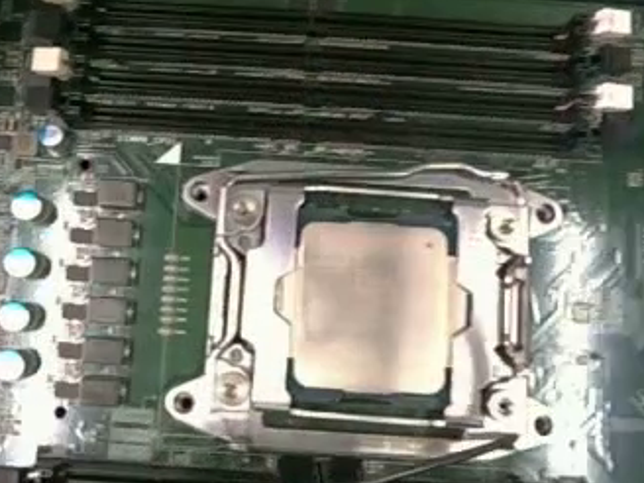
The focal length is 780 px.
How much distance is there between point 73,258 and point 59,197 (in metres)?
0.02

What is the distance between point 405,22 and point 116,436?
0.447 ft

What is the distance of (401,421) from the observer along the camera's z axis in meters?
0.20

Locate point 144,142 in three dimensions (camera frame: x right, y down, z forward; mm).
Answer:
(-49, -27, 210)

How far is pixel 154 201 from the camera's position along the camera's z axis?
0.21m

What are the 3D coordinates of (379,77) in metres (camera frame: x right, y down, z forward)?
(0.016, -0.046, 0.216)

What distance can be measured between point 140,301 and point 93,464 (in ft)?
0.14

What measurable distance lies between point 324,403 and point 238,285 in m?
0.04

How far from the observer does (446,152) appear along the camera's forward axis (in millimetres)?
215

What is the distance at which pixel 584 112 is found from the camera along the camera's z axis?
20.9 cm

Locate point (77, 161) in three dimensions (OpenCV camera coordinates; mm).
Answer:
(-67, -22, 208)

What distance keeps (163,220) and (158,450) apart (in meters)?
0.06

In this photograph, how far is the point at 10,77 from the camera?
0.21 meters

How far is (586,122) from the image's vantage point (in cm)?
20.8

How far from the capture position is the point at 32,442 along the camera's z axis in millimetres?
200

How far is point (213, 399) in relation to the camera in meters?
0.20

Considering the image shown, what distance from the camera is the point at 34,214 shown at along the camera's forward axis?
0.20m

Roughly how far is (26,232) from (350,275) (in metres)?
0.09
